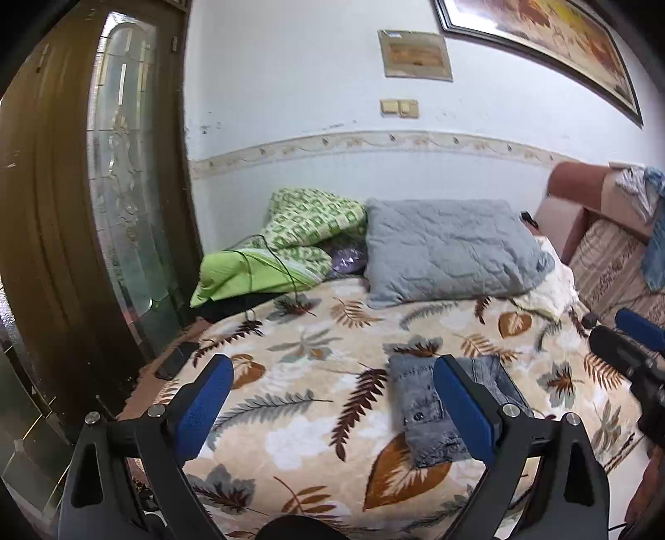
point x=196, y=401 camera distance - 3.0 in
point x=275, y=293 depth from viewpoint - 29.7 in
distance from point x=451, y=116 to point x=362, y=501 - 52.5 in
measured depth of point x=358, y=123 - 37.6 in
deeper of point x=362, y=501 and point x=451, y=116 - point x=451, y=116
